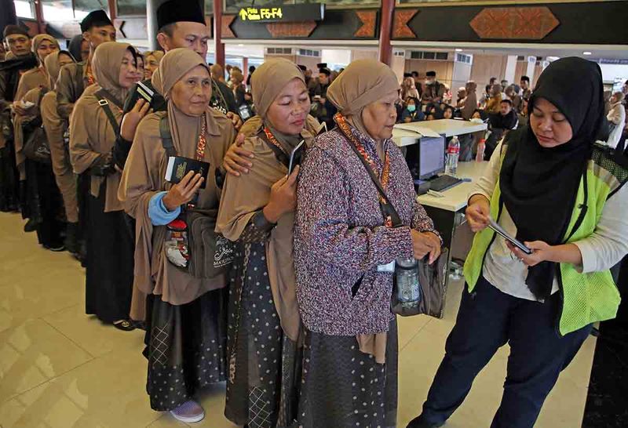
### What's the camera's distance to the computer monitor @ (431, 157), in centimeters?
Approximately 367.8 cm.

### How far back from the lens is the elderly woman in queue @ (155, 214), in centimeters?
Approximately 202.6 cm.

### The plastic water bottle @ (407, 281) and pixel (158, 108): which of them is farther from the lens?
Pixel (158, 108) is further away.

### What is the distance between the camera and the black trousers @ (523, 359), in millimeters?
About 2019 mm from the camera.

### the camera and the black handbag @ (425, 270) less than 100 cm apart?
No

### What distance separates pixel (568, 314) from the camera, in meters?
Depth: 1.888 m.

